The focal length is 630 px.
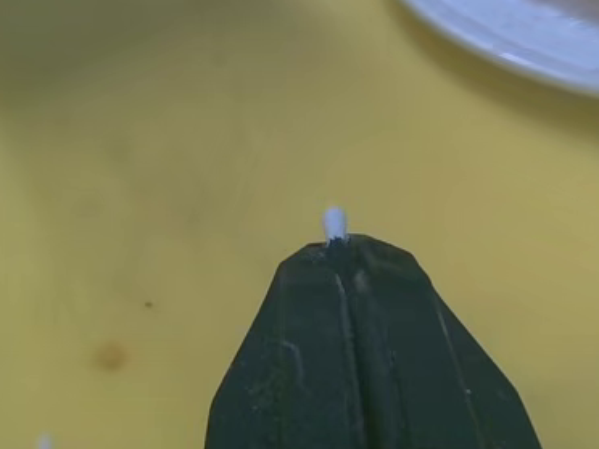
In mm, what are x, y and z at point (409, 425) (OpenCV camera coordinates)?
(11, 19, 62)

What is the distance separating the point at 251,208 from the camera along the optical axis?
0.116m

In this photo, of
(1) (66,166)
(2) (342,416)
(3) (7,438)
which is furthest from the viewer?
(1) (66,166)

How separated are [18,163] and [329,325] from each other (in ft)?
0.274

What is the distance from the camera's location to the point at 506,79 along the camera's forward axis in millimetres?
137

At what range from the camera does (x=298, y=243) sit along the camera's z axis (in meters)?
0.111

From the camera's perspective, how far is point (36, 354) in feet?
0.332

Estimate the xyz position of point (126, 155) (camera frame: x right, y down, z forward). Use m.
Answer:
(-0.035, -0.014, 0.126)

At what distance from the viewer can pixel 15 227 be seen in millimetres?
116

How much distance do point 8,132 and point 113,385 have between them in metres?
0.065

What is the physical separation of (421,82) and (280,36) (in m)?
0.035

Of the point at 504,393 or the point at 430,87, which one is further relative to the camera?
the point at 430,87

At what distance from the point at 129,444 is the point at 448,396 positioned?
0.164 ft

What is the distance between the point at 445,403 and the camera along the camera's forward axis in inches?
2.54

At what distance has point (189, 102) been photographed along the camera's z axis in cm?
13.3

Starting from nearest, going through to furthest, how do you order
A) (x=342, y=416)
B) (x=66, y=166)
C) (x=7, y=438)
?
(x=342, y=416) → (x=7, y=438) → (x=66, y=166)

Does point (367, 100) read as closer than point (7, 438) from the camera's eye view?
No

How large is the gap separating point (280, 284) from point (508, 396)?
0.031m

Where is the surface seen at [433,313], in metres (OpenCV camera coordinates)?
(0.016, 0.010, 0.074)

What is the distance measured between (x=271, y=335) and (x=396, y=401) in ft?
0.054

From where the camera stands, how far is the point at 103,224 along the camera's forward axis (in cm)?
11.6

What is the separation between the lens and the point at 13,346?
102mm
